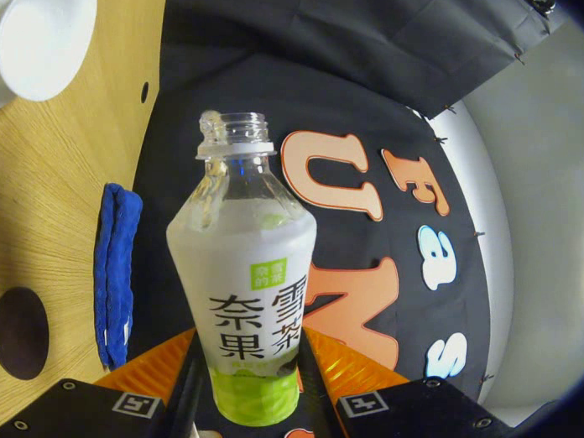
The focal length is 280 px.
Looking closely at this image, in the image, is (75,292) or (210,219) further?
(75,292)

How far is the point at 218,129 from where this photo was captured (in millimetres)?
87

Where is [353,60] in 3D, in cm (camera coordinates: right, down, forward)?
(26.8, -68.2, 85.5)

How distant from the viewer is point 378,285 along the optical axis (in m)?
0.647

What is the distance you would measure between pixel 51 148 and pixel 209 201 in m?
0.218

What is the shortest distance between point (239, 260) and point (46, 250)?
0.217m

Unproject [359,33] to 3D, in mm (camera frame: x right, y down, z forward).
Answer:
(289, -761, 747)

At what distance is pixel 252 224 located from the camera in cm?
8.1

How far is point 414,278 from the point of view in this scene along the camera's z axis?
72.1 cm

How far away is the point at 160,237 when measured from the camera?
1.650 ft

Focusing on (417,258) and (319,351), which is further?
(417,258)

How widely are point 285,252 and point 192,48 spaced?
3.085ft

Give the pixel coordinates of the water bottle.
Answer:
(244, 254)

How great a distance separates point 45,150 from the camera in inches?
6.10

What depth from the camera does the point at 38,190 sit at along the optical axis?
0.148 metres

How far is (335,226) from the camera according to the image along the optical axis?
66.2cm

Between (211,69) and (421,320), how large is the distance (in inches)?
42.14

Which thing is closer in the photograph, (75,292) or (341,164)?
(75,292)
